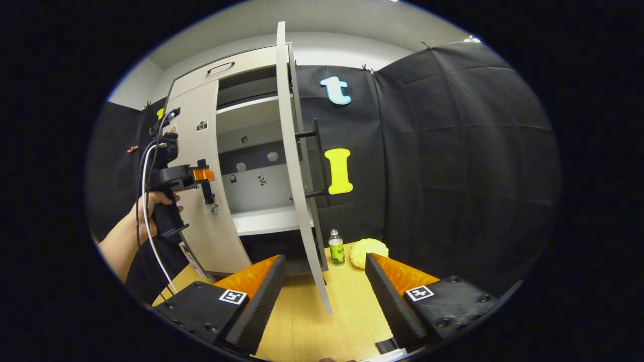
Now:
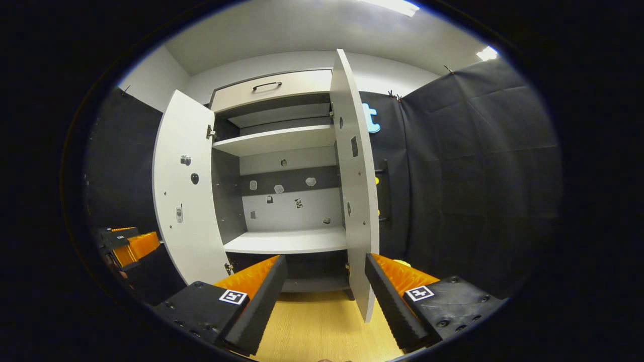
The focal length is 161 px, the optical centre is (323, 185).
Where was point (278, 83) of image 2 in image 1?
[232, 63]
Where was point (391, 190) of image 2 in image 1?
[364, 164]
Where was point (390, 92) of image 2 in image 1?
[364, 66]
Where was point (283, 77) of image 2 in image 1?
[238, 56]
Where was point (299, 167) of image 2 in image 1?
[260, 142]
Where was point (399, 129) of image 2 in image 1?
[372, 101]
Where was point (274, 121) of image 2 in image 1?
[236, 100]
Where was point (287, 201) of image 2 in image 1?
[250, 179]
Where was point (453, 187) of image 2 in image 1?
[430, 160]
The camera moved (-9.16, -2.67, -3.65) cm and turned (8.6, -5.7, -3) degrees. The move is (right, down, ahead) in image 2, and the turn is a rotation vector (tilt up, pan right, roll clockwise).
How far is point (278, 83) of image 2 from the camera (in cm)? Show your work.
In image 1: (232, 63)
Lens distortion: too large to triangulate
Depth ≈ 50.9 cm
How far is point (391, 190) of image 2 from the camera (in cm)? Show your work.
In image 1: (364, 164)
Lens distortion: small
With the camera's turn undone = (364, 164) rotated by (-8.6, 5.7, 3) degrees = (382, 191)
Disparity in x = 382 - 391 = -9 px, too small to triangulate
Depth ≈ 98.6 cm
